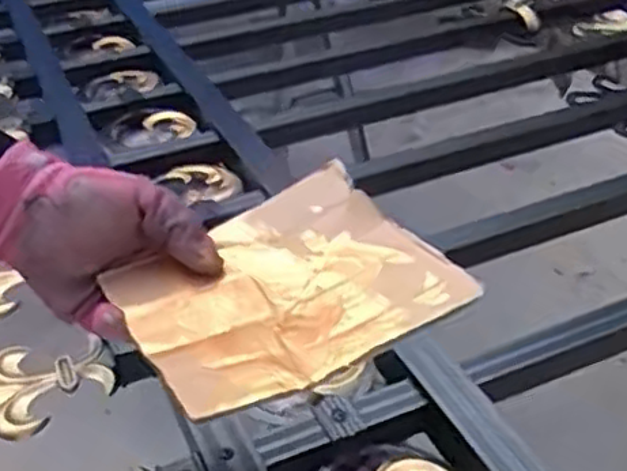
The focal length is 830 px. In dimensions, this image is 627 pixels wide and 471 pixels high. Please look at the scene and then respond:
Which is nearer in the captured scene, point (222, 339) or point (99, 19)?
point (222, 339)

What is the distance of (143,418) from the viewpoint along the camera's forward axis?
147.1cm

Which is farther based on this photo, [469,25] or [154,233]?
[469,25]

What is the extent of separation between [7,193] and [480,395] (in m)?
0.298

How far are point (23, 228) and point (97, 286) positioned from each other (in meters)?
0.047

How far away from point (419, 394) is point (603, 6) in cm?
78.2

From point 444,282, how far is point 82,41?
0.815 metres

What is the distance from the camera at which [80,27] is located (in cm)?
109.3

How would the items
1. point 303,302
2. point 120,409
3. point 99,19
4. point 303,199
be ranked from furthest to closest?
point 120,409, point 99,19, point 303,199, point 303,302

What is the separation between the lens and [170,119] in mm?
858

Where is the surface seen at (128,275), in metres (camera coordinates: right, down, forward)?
(-0.096, 0.021, 0.431)

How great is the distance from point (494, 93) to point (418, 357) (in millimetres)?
617

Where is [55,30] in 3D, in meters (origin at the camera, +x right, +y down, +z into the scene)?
(-0.333, -0.264, 1.078)

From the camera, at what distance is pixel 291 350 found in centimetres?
38.2

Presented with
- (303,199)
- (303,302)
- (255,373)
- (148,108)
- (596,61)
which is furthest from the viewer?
(596,61)

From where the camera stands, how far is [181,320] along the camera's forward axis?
40.4cm

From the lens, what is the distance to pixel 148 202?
0.429 m

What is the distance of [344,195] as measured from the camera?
0.469 m

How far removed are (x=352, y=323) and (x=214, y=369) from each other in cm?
7.0

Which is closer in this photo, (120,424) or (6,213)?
(6,213)

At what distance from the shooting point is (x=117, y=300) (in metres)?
0.421

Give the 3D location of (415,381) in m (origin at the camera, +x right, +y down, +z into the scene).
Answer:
(0.064, 0.092, 0.519)

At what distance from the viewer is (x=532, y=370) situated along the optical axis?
1.820ft
